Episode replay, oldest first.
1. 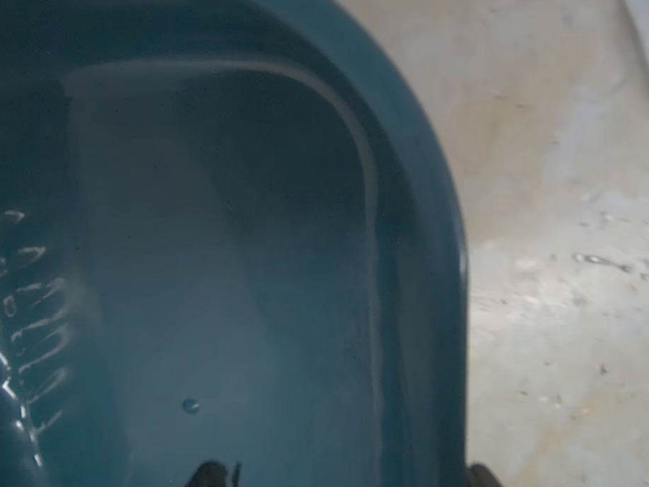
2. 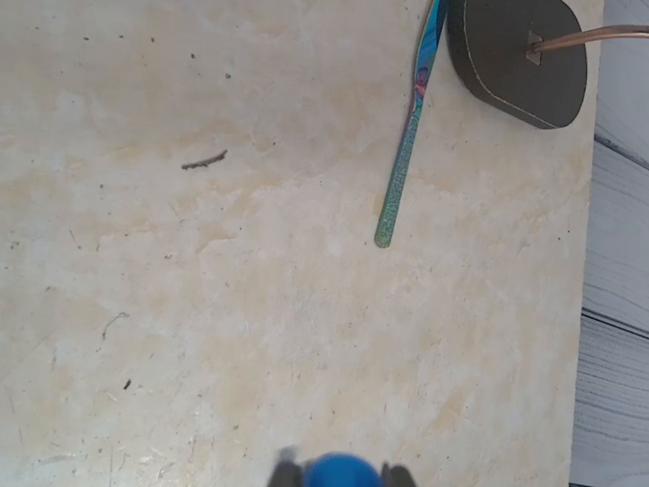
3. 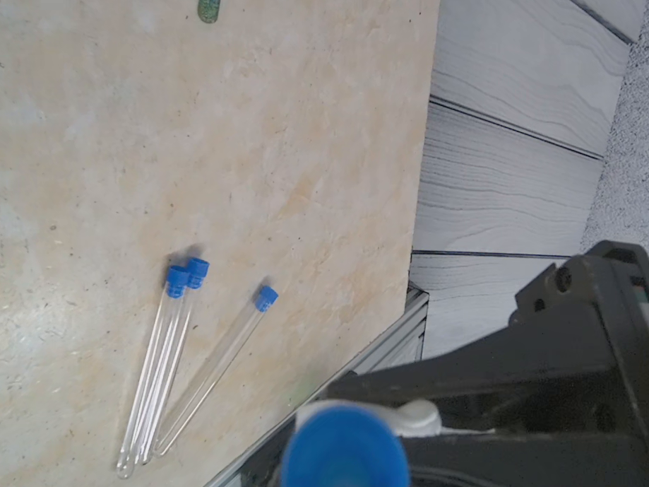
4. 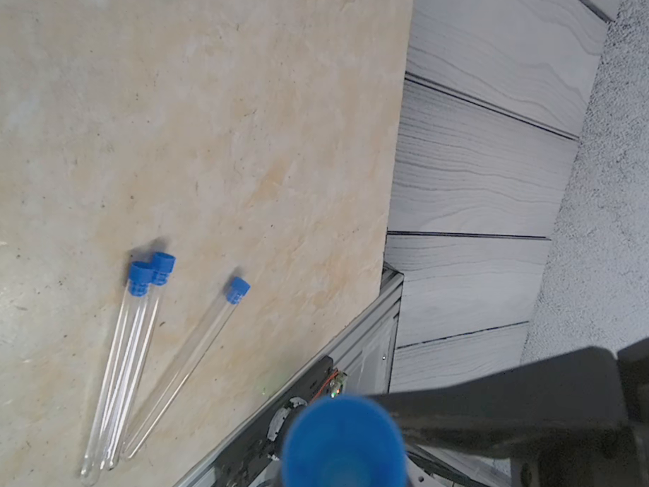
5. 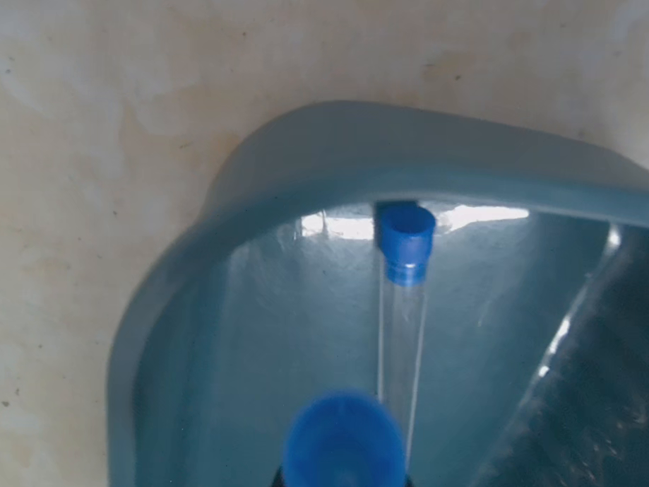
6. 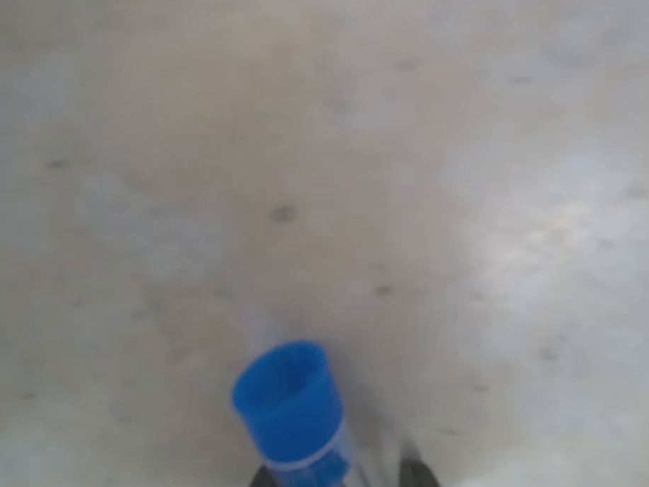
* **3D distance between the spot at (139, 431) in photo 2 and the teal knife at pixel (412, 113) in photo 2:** 28.2 centimetres
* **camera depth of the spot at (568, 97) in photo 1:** 11.4 centimetres
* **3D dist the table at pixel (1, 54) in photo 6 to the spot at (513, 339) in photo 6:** 8.3 centimetres
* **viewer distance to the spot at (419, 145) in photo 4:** 69.2 centimetres
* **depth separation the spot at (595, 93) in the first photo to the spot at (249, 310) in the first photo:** 2.9 centimetres
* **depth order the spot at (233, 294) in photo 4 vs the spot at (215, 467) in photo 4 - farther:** the spot at (215, 467) in photo 4
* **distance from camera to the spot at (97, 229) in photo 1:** 13.8 centimetres
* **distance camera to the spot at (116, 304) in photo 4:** 33.3 centimetres
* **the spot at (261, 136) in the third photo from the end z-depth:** 40.2 centimetres
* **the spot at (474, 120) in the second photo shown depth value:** 43.1 centimetres
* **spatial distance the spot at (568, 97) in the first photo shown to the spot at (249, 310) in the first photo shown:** 10.1 centimetres
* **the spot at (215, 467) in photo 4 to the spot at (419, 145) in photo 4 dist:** 47.1 centimetres
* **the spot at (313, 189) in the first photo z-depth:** 12.7 centimetres
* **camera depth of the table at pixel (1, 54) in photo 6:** 6.0 centimetres
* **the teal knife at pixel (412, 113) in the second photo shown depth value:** 37.6 centimetres
